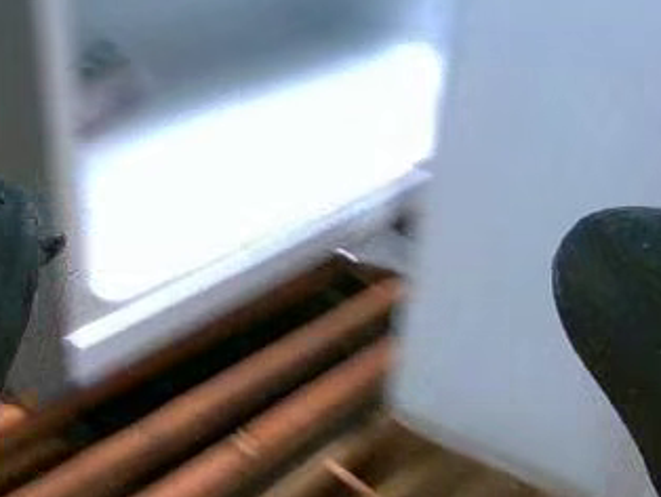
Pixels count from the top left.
Q: Point (377, 83) closer than point (150, 158)?
A: no
Q: If you stretched a string from point (116, 348) straight to point (375, 72), how long would it be, in cm?
A: 28.1 centimeters
Q: Estimate depth: point (266, 224). [cm]
A: 38.0 centimeters
Q: Quick one: depth of point (299, 257), in cm?
A: 38.4 centimeters
Q: From this vantage point, how far off is point (251, 142), in cm?
A: 44.2 centimeters
Q: Which lies at a shorter distance from the camera: point (116, 348) or point (375, 72)?
A: point (116, 348)
